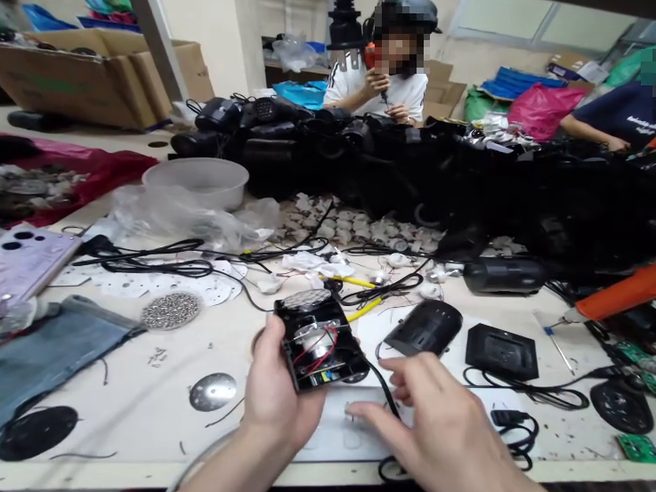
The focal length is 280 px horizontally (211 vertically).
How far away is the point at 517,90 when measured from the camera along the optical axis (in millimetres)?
2051

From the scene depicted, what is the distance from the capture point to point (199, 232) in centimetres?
47.1

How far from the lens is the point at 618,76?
5.750 ft

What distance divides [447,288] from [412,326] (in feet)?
0.48

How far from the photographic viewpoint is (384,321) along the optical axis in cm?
41.5

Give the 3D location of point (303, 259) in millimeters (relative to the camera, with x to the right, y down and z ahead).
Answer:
(-36, 28, 461)

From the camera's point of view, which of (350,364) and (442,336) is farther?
(442,336)

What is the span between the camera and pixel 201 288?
1.435ft

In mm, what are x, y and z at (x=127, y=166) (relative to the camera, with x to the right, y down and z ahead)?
(-400, -217, 617)

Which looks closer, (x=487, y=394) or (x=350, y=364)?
(x=350, y=364)

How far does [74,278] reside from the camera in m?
0.45

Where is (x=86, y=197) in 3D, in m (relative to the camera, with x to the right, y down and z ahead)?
(-0.434, -0.119, 0.568)

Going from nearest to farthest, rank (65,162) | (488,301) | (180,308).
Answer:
(180,308) < (488,301) < (65,162)

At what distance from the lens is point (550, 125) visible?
191.5 centimetres

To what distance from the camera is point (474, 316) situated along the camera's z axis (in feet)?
1.44

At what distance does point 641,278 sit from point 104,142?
1.14 m

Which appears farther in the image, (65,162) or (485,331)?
(65,162)

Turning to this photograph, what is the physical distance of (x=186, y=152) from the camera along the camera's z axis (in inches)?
27.09

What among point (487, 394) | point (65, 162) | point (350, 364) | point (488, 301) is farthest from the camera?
point (65, 162)

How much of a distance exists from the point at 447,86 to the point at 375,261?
9.494 feet

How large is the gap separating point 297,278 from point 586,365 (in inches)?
18.13

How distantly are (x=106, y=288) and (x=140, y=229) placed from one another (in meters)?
0.12

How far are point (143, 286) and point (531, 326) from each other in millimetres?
592
